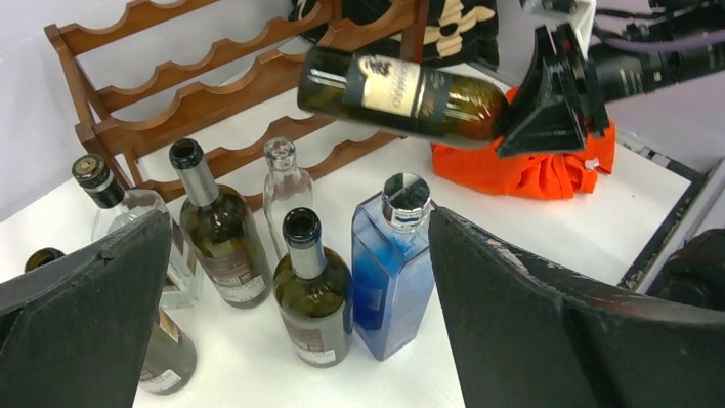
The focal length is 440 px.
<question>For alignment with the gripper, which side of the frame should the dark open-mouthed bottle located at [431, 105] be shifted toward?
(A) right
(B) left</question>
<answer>(B) left</answer>
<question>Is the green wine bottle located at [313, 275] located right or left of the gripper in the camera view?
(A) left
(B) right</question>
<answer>(B) right</answer>
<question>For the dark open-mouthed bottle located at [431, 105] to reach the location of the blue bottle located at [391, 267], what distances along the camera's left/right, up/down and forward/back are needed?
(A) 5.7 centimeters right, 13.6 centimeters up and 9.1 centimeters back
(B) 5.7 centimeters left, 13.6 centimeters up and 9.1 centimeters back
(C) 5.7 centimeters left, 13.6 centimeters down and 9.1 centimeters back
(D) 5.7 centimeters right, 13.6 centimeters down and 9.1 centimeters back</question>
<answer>(C) 5.7 centimeters left, 13.6 centimeters down and 9.1 centimeters back</answer>
